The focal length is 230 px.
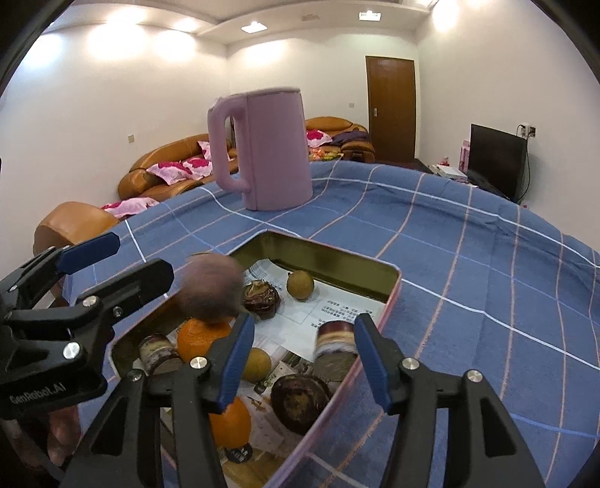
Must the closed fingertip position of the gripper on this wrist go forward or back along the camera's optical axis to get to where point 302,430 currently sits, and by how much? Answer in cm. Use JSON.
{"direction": "back", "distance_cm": 2.3}

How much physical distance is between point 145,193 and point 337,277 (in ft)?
7.67

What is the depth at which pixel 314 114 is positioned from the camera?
3586 mm

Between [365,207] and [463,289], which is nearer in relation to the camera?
[463,289]

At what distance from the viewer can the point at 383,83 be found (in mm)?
3011

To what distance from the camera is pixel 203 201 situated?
0.42 m

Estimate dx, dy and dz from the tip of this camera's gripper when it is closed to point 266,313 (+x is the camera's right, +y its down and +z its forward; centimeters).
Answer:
(-3.3, 1.1, 6.5)

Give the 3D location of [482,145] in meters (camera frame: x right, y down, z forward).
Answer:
(1.416, -0.888, 1.237)

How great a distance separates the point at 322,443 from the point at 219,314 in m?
0.11

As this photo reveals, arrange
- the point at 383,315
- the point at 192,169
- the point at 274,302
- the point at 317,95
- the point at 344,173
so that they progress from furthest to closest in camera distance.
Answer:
the point at 317,95, the point at 192,169, the point at 344,173, the point at 274,302, the point at 383,315

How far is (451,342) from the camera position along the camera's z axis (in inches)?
6.14

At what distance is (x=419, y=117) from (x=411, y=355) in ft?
14.80

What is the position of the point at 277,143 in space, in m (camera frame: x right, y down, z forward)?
(-0.041, -0.185, 0.339)

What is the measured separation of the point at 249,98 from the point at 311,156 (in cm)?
187.6

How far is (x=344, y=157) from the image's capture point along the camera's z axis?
2881 mm

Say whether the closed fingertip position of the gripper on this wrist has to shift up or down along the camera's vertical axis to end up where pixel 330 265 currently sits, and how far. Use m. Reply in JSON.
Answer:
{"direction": "up", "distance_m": 0.030}

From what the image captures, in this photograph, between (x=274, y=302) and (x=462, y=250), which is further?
(x=462, y=250)

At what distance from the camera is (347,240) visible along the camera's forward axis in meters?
0.29

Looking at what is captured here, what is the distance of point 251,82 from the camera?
3363 mm

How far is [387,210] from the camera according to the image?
0.34 m

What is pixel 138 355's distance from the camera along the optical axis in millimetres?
146

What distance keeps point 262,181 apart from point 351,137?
327.8cm

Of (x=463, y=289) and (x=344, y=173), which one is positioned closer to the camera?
(x=463, y=289)

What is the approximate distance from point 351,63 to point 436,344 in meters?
4.50

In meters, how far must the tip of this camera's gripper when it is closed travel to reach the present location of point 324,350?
0.03

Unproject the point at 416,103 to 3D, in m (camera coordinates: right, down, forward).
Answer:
(2.042, -2.784, 3.083)

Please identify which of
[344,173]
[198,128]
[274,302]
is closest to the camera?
[274,302]
